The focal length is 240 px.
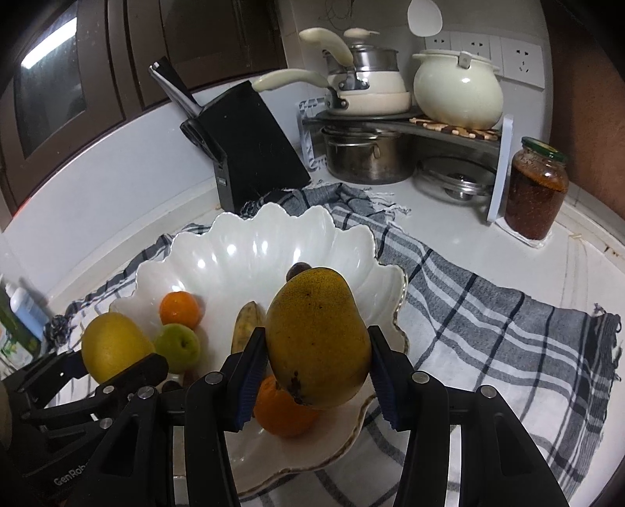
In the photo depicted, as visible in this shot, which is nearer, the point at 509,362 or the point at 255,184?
the point at 509,362

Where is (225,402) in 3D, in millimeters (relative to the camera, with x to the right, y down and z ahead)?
(-30, 44, 67)

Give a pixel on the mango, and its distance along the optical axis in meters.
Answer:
[318, 335], 0.096 meters

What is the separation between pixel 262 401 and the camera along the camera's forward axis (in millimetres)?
138

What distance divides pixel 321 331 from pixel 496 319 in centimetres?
19.6

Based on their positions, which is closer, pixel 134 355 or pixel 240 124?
pixel 134 355

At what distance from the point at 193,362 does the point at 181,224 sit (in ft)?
1.13

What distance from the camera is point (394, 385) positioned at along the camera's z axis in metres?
0.07

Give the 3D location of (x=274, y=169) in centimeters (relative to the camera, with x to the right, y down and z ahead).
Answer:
(-7.3, -17.5, 39.9)

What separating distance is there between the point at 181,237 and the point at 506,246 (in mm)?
441

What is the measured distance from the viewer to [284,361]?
0.307 ft

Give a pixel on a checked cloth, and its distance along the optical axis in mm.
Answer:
(488, 312), 191 mm

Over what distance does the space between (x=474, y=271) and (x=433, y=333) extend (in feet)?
0.37

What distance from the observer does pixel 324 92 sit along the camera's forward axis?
436mm

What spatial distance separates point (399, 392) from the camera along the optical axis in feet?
0.23

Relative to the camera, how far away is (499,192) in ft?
0.81

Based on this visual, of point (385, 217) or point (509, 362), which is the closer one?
point (509, 362)

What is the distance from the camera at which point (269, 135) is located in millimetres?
359

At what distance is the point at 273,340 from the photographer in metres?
0.10
